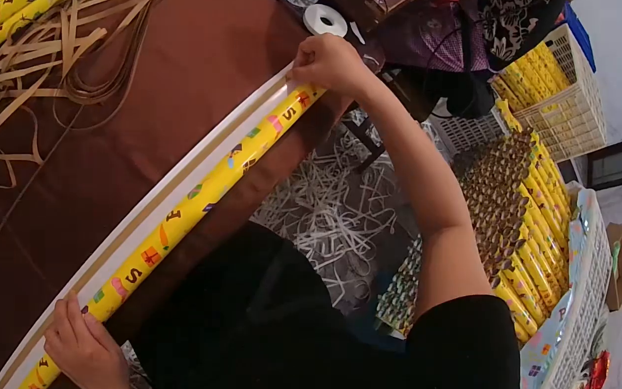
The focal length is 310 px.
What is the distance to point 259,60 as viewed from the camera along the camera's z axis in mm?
386

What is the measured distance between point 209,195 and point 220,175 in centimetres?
2.5

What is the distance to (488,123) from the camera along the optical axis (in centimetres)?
125.6

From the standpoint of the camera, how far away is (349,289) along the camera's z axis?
48.86 inches

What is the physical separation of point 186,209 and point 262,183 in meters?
0.103

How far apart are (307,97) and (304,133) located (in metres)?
0.047

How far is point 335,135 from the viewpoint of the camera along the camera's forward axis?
4.124 feet

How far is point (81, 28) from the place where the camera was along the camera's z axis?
12.06 inches

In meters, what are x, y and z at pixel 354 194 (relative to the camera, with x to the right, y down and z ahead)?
(0.186, -0.001, 1.287)

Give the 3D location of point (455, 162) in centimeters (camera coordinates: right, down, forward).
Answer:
(50.7, -10.3, 97.0)

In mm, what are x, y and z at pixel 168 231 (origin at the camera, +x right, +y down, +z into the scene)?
(-149, 40, 296)

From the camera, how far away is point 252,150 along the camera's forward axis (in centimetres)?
34.3

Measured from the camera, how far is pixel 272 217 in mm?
1148

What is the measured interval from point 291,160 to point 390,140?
0.128 m

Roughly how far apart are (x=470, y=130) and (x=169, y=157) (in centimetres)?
142.4

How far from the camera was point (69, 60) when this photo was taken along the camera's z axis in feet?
0.880

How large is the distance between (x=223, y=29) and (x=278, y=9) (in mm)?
97

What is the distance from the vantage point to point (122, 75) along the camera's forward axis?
31.1 centimetres
